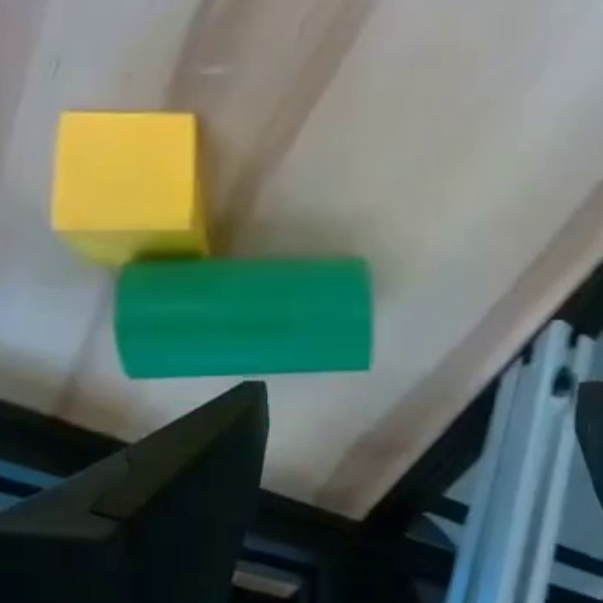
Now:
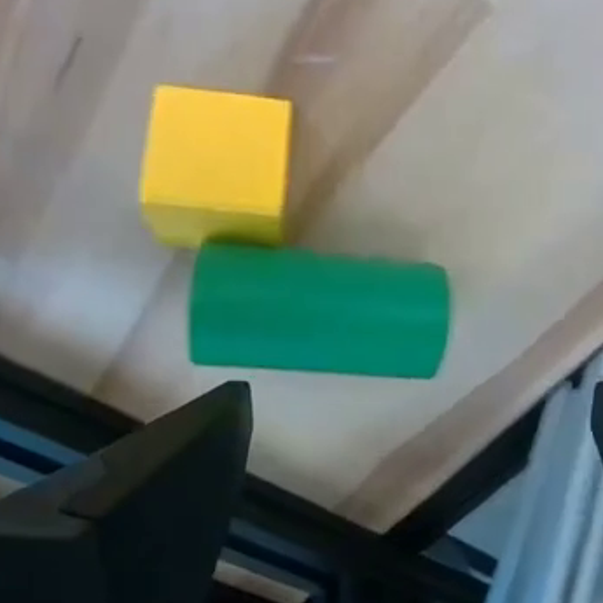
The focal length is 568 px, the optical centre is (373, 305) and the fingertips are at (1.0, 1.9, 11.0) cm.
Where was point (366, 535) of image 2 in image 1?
[345, 524]
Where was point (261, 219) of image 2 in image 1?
[176, 233]
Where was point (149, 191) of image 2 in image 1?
[63, 219]
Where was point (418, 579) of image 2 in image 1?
[399, 561]
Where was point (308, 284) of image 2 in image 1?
[228, 291]
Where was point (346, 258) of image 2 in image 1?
[269, 261]
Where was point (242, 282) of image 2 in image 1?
[164, 296]
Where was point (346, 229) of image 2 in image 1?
[273, 230]
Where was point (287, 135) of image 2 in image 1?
[193, 149]
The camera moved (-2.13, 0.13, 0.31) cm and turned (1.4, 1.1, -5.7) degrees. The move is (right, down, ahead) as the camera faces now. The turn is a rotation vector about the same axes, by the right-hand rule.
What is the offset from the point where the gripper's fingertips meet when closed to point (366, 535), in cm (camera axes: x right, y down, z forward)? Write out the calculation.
In image 1: (345, 524)
Lens distortion: small
Corrected for the turn = (345, 524) rotated by (-1.4, -1.1, 5.7) degrees = (311, 536)
Disparity in x = 311 − 366 = -55 px
Pixels from centre = 311 − 373 = -62 px
Depth = (focal length × move right − pixels from centre × move ahead) ÷ disparity = (568 × (-2.13) − (-62) × 0.31) ÷ (-55) = (-1209.84 − (-19.22)) ÷ (-55) = -1190.62 ÷ (-55) = 21.6 cm
Right of the camera = (x − centre x) × depth ÷ focal length = (366 − 373) × 21.6 ÷ 568 = -0.3 cm
Down from the camera = (y − centre y) × depth ÷ focal length = (535 − 305) × 21.6 ÷ 568 = 8.7 cm
From the fingertips = (right, down, depth) − fingertips = (-0.3, 8.7, 21.6) − (1.0, 1.9, 11.0) = (-1.3, 6.8, 10.6) cm
Between the fingers? no
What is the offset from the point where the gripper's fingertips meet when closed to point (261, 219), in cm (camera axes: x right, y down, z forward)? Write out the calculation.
In image 1: (176, 233)
Lens distortion: small
Corrected for the turn = (176, 233) rotated by (-1.4, -1.1, 5.7) degrees = (172, 227)
Disparity in x = 172 − 261 = -89 px
Pixels from centre = 172 − 373 = -201 px
Depth = (focal length × move right − pixels from centre × move ahead) ÷ disparity = (568 × (-2.13) − (-201) × 0.31) ÷ (-89) = (-1209.84 − (-62.31)) ÷ (-89) = -1147.53 ÷ (-89) = 12.9 cm
Right of the camera = (x − centre x) × depth ÷ focal length = (261 − 373) × 12.9 ÷ 568 = -2.5 cm
Down from the camera = (y − centre y) × depth ÷ focal length = (219 − 305) × 12.9 ÷ 568 = -2.0 cm
From the fingertips = (right, down, depth) − fingertips = (-2.5, -2.0, 12.9) − (1.0, 1.9, 11.0) = (-3.5, -3.9, 1.9) cm
Between the fingers? no
